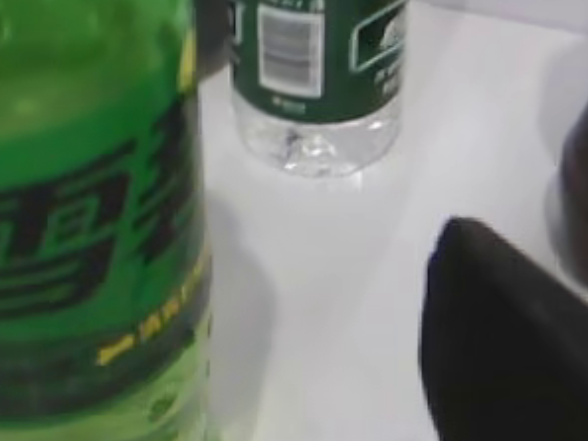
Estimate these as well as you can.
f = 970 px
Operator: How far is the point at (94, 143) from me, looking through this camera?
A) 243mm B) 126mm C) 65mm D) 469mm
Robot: B
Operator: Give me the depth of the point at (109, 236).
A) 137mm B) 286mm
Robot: A
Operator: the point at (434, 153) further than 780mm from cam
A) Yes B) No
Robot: B
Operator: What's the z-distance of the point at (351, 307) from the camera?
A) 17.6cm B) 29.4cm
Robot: B
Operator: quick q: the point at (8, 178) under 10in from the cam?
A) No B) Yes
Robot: B
